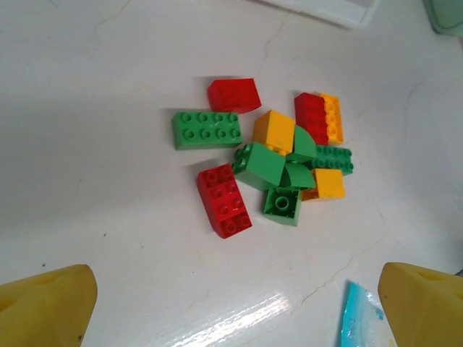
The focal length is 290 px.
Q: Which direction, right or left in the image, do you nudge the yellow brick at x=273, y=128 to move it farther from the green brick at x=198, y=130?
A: Right.
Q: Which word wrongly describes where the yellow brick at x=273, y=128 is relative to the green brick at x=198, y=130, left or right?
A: Left.
